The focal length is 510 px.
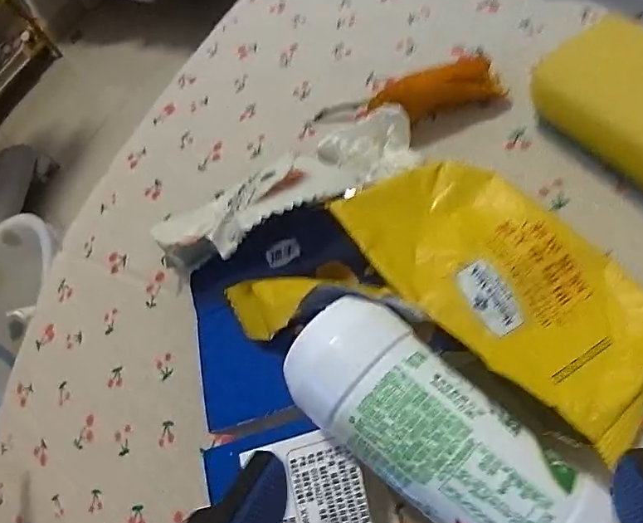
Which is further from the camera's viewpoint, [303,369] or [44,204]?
[44,204]

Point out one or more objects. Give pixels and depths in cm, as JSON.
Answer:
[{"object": "white plastic bottle", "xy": [449, 435], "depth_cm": 11.3}, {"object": "flattened blue box", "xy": [250, 368], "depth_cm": 17.7}, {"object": "torn white wrapper", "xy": [250, 213], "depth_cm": 16.3}, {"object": "yellow snack bag", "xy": [516, 294], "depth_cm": 14.4}]

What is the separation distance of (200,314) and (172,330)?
4.0 cm

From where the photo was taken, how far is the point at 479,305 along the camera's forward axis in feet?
0.467

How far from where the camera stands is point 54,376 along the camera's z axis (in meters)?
0.255

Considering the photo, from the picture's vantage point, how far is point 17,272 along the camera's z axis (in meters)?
0.409

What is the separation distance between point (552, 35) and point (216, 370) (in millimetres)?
222

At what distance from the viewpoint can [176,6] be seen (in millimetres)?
1211

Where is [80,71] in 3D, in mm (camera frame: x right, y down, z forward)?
(-720, -547, 1294)

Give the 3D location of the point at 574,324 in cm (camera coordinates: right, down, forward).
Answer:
(7.5, 1.8, 13.9)

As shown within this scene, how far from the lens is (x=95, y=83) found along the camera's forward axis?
1184 millimetres

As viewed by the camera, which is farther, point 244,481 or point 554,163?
point 554,163

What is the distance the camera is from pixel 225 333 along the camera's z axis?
7.44 inches

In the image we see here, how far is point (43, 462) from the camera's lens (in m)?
0.232

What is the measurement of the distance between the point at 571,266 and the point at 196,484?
16.3 cm

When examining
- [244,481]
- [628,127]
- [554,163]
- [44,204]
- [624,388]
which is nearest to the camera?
[244,481]

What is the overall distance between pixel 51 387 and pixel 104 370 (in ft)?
0.156

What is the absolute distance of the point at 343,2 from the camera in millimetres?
308
